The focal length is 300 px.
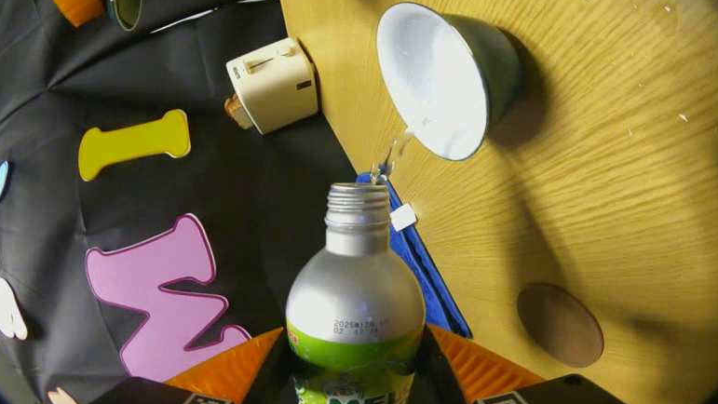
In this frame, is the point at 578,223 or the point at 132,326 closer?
the point at 578,223

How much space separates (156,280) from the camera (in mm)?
420

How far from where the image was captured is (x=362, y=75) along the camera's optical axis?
0.314 meters

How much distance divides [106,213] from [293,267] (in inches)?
16.48

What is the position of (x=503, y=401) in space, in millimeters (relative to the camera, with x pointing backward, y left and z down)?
(-65, -45, 71)

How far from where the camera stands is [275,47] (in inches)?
18.38

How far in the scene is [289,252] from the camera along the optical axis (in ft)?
1.656

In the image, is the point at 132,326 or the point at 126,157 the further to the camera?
the point at 126,157

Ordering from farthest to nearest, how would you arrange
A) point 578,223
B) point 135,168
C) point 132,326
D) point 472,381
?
point 135,168 → point 132,326 → point 578,223 → point 472,381

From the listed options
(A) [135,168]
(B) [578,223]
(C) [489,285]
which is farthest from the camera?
(A) [135,168]

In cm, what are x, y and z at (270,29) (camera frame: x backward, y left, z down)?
(-54.2, 19.8, -43.9)

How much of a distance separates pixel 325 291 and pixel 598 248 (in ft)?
0.480

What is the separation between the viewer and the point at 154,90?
519 mm

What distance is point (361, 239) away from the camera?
0.365ft

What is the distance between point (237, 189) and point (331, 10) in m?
0.386

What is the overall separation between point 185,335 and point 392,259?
483 millimetres

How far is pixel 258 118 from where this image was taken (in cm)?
53.1

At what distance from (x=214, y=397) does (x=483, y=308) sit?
0.309m

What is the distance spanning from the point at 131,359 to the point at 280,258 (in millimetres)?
391

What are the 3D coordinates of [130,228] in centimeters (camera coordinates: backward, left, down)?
(-45.2, 44.2, 6.2)

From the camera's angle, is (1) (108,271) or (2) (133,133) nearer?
(1) (108,271)

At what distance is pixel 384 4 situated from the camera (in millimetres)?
191

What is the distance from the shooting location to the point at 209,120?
55.7 cm
